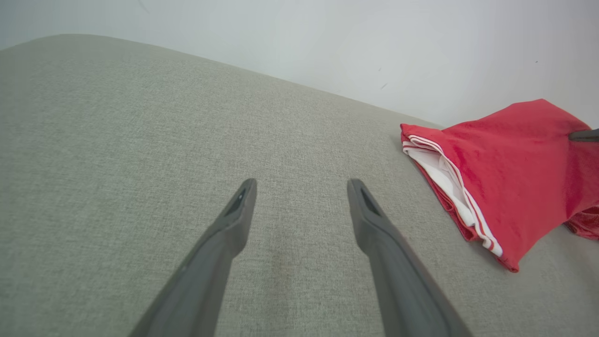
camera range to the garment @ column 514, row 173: 24.9 centimeters
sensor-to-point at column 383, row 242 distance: 7.0 centimeters
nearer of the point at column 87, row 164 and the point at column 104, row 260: the point at column 104, row 260
